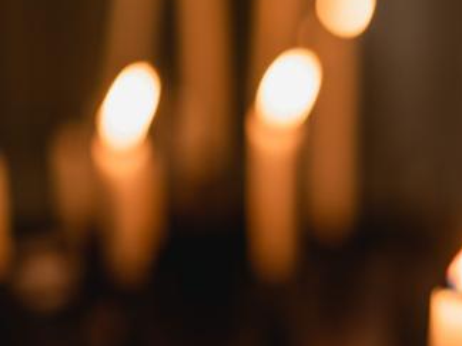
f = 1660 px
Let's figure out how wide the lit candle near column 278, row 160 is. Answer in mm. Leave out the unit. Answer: 14
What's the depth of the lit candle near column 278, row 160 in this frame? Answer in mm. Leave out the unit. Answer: 483
